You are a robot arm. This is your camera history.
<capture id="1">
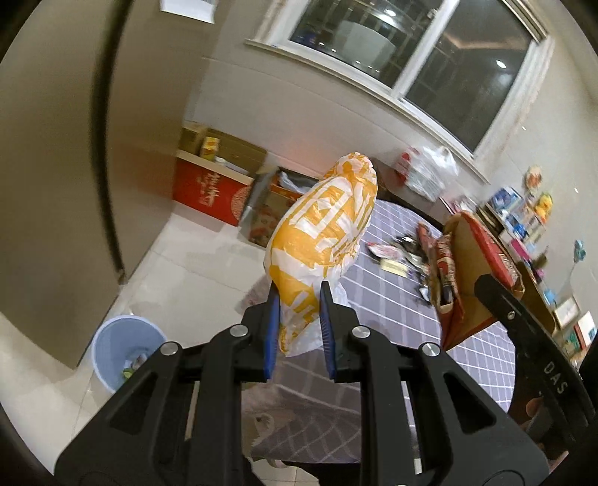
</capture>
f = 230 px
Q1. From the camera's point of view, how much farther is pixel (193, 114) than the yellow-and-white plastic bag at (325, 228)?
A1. About 97.8 cm.

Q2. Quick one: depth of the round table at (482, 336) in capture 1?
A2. About 31.3 cm.

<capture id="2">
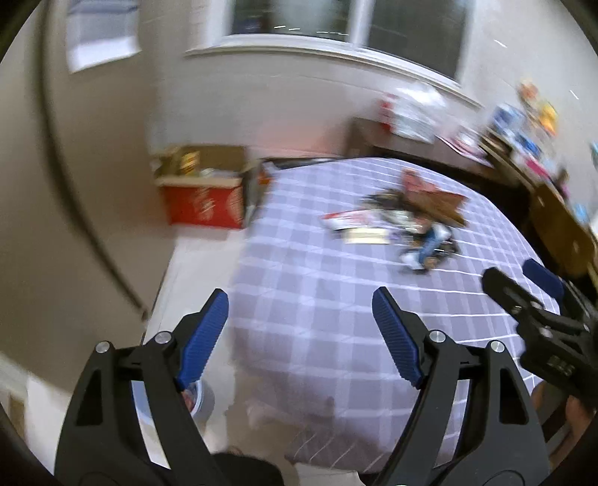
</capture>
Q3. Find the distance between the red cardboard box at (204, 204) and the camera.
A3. About 112.7 cm.

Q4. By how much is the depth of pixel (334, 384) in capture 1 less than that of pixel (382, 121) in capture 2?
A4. 78.6 cm.

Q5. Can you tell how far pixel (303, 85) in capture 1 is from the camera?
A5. About 97.7 cm.

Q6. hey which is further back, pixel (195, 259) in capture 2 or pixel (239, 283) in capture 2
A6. Pixel (195, 259) in capture 2.

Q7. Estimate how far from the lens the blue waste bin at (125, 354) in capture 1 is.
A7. About 51.9 cm.

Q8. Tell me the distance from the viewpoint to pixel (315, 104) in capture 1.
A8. About 103.5 cm.

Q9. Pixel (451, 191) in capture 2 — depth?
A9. About 43.0 cm.

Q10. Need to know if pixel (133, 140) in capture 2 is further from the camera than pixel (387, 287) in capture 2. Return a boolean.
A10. True

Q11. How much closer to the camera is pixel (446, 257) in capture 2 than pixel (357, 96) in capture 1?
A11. 71.2 cm.

